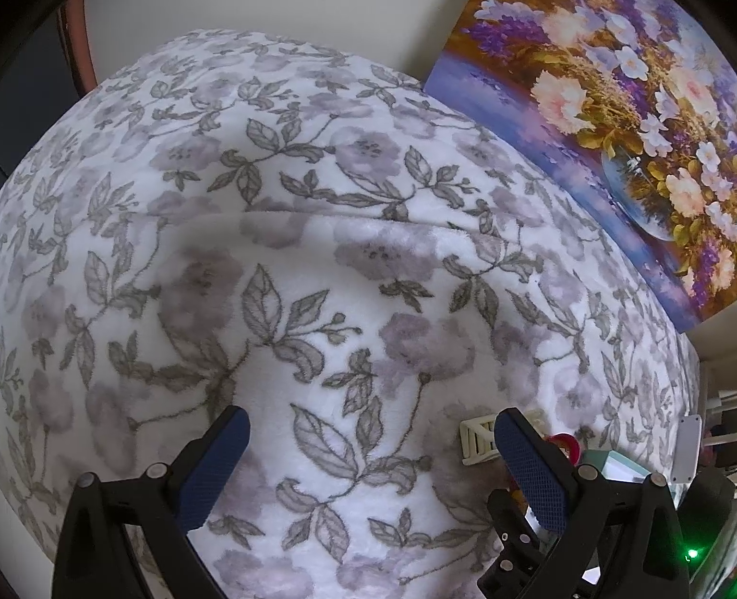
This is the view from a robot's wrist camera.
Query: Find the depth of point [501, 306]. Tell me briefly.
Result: Approximately 215 millimeters.
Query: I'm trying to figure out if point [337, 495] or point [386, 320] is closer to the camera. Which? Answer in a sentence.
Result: Point [337, 495] is nearer.
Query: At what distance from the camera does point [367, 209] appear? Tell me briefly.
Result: Around 220 millimeters.
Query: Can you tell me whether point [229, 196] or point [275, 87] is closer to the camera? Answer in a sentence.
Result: Point [229, 196] is in front.
